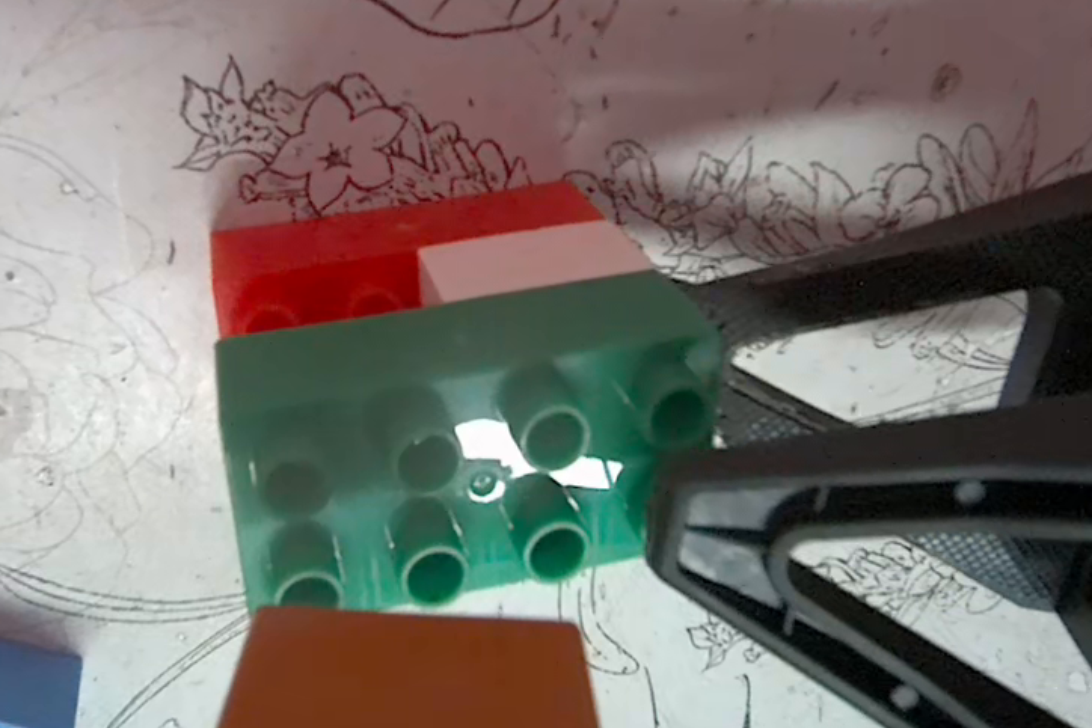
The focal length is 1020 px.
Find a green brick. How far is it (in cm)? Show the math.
Position in the image: (442, 443)
Endpoints: (229, 487), (715, 409)
Apparent size = √((715 − 229)² + (487 − 409)²) = 492 px
Physical size ≈ 6.2 cm
Distance = focal length × physical size ÷ apparent size = 1020 × 6.2 ÷ 492 = 12.9 cm
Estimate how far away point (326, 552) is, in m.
0.124
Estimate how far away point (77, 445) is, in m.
0.181
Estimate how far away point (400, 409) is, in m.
0.123
